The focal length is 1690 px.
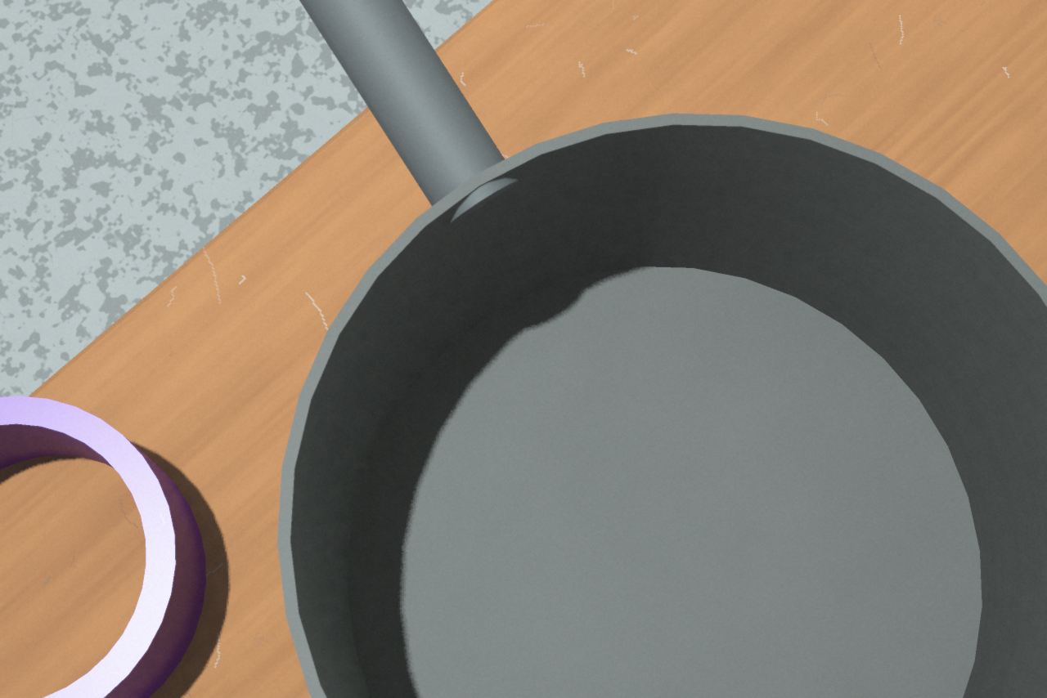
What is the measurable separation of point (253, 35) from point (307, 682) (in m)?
0.98

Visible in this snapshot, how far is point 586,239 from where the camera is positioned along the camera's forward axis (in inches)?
19.22

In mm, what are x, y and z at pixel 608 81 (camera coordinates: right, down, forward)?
(27, -86, 541)

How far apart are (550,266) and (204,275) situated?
0.11m

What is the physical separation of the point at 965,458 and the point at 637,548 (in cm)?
10.0

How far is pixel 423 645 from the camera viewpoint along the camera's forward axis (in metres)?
0.49

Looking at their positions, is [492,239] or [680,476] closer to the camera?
[492,239]

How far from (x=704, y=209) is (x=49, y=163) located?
35.59 inches

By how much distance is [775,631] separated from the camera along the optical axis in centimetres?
49.5

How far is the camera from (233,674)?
1.622ft

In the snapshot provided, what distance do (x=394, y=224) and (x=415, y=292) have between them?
91 mm

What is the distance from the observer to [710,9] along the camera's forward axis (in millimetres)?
547

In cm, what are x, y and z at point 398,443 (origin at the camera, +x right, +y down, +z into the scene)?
(-3.8, 2.8, 50.7)

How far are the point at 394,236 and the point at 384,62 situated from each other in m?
0.12

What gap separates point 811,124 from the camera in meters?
0.54

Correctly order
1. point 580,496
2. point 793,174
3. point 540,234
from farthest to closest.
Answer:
point 580,496
point 540,234
point 793,174

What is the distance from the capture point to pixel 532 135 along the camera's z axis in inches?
21.11

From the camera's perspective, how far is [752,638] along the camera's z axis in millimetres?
494

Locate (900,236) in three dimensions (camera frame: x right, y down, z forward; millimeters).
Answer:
(99, -29, 441)

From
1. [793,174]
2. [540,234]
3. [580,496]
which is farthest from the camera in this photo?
[580,496]

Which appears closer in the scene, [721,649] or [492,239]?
[492,239]

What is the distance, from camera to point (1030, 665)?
1.445ft
